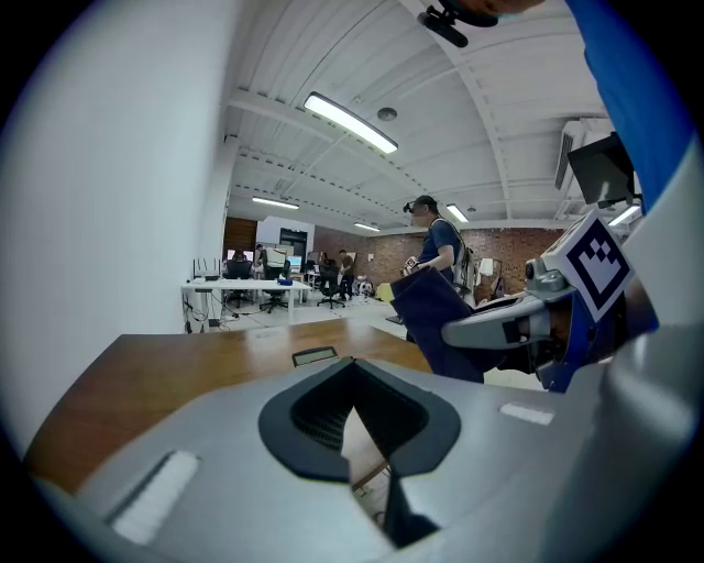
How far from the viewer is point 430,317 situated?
16.9 cm

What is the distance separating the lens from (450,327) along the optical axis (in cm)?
15.5

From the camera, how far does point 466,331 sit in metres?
0.141

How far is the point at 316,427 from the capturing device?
0.214ft

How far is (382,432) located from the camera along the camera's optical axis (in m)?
0.073

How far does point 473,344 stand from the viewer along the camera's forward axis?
5.26 inches

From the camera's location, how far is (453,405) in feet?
0.175

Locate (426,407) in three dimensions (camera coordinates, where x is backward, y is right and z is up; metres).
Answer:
(-0.055, 0.030, -0.052)

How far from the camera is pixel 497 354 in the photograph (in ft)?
0.420

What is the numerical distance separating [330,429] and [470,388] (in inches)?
2.97

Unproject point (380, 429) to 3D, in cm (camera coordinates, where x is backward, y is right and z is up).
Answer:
(-7.5, 1.5, -8.5)

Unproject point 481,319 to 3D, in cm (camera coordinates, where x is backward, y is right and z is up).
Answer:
(-13.2, 12.1, -3.7)

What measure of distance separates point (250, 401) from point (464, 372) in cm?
19.0

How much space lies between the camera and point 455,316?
16.1cm
